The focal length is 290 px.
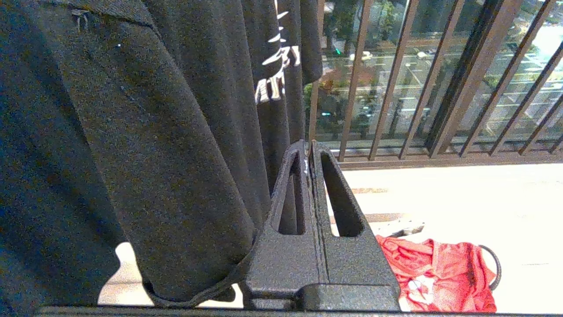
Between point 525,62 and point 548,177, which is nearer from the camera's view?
point 525,62

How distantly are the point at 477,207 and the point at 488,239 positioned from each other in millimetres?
145

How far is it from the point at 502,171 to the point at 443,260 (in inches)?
24.33

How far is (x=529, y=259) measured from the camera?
1214mm

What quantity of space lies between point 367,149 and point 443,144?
0.979 feet

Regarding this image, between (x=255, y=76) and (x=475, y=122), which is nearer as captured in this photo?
(x=255, y=76)

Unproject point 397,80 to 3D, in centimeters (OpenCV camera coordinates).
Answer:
(38.6, -25.9, 97.1)

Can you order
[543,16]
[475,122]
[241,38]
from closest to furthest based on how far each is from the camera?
[241,38]
[543,16]
[475,122]

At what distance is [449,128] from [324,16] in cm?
64.8

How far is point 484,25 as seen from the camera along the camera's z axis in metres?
0.853

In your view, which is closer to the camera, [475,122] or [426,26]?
[426,26]

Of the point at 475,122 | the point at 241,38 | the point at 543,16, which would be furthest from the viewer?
the point at 475,122

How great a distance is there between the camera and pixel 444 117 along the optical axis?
3.524 feet

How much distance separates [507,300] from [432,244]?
56.4 centimetres

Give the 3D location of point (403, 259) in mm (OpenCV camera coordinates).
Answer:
(357, 295, 842)

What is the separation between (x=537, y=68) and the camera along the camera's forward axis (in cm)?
95.1

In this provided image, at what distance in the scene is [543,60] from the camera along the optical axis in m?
0.932

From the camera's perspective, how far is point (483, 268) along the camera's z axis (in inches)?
30.62

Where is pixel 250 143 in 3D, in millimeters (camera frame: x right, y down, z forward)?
(-29, -14, 274)

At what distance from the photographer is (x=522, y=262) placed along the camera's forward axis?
1.204m

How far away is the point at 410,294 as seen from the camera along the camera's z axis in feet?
2.518

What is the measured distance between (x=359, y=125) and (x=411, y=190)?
346 mm

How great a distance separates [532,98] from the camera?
102.1 cm
